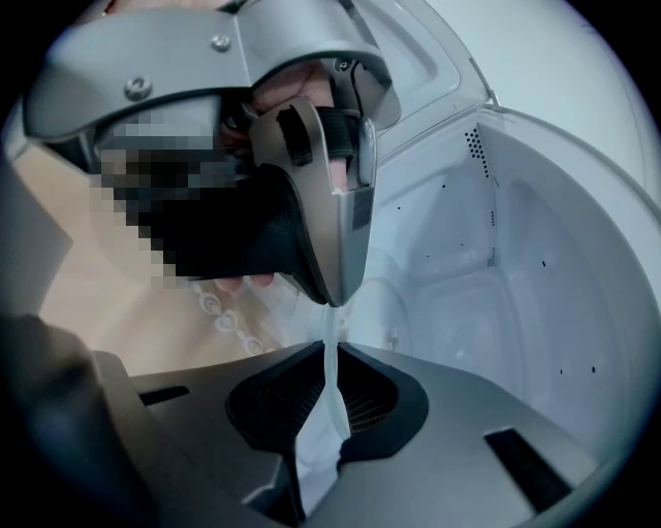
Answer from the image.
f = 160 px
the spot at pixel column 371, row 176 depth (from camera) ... 8.3 centimeters
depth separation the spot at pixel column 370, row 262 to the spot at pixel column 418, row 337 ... 4.9 centimeters
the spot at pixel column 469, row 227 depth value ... 18.5 centimeters
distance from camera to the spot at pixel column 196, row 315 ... 9.3 centimeters
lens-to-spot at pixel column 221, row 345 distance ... 10.0 centimeters
